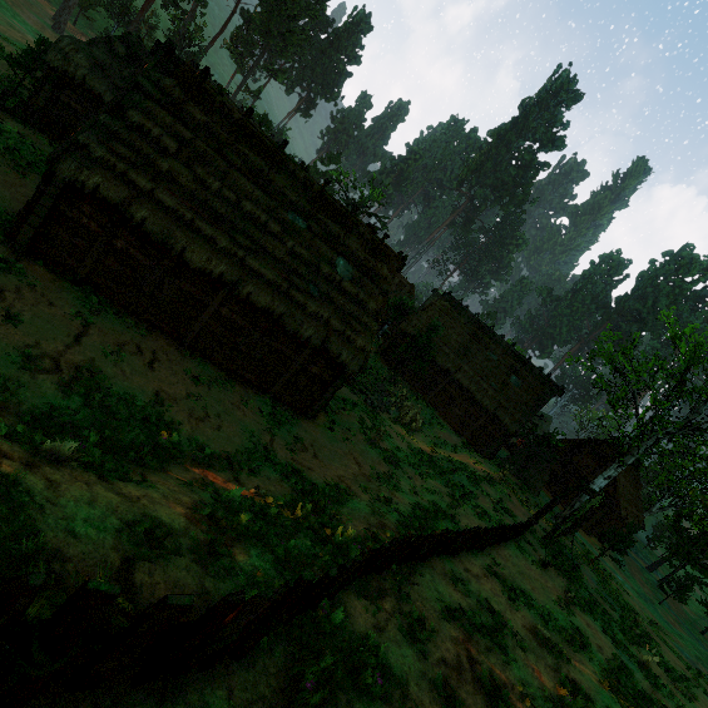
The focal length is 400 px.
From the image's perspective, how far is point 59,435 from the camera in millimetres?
8231

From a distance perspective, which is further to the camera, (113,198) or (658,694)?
(658,694)

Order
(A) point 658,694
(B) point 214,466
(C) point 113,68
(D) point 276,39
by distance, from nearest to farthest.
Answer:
(B) point 214,466 < (A) point 658,694 < (C) point 113,68 < (D) point 276,39

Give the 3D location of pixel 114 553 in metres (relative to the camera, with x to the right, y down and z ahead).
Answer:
(-2.75, 2.28, 4.57)

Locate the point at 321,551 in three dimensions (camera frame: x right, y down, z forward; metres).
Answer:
(-0.70, 4.12, 8.48)

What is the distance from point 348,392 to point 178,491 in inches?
675

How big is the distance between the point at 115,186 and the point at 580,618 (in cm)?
2203

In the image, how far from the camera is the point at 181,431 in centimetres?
1100

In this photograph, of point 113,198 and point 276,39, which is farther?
point 276,39

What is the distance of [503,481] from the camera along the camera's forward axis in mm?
24839

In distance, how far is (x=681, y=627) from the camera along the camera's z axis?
33.6m

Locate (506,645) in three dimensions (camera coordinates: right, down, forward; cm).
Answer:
(378, 725, 1035)

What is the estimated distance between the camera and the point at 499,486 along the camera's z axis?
23.7 m

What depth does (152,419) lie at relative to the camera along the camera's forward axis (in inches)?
415

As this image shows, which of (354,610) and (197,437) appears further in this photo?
(197,437)

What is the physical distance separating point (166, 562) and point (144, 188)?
11.6 metres

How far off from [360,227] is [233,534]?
1441 cm

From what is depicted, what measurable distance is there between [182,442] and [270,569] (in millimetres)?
5435

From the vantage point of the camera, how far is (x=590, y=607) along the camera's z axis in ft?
57.3

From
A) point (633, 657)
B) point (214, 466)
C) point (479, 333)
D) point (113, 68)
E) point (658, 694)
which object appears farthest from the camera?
point (479, 333)

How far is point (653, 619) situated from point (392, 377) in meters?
24.2

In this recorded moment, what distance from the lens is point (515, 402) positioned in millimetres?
31339

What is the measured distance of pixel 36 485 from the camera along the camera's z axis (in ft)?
14.8
